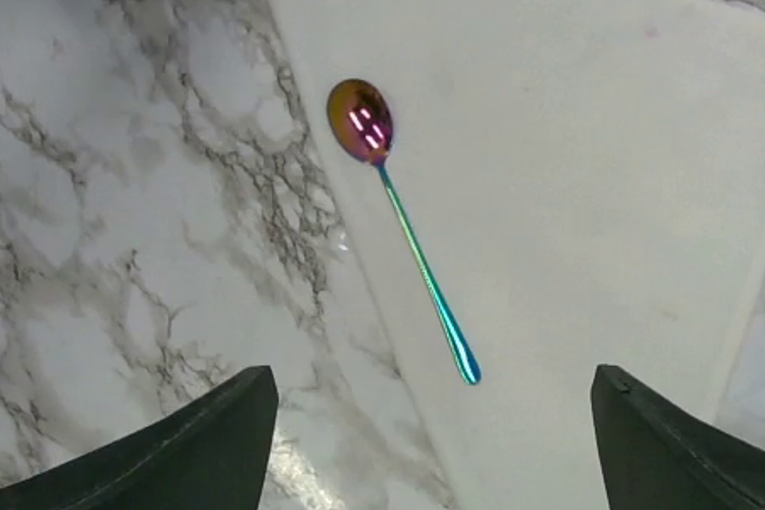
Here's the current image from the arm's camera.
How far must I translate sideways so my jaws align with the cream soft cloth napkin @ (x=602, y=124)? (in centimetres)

right: 10.1

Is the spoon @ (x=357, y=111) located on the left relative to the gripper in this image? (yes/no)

yes

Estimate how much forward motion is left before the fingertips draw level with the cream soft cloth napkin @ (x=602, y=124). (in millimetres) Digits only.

278

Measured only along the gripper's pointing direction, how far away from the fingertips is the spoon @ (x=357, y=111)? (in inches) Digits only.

11.0

